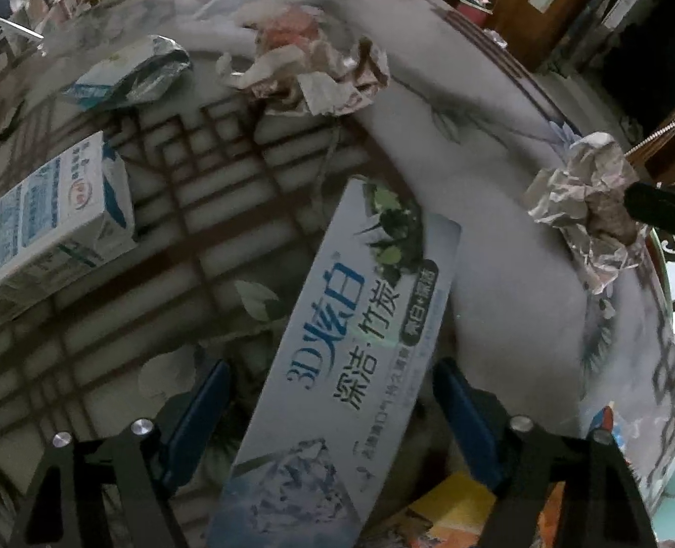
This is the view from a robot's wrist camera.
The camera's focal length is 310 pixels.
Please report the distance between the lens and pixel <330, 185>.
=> 150 mm or so.
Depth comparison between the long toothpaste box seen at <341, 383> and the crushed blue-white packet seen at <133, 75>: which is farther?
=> Probably the crushed blue-white packet.
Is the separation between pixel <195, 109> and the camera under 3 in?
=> no
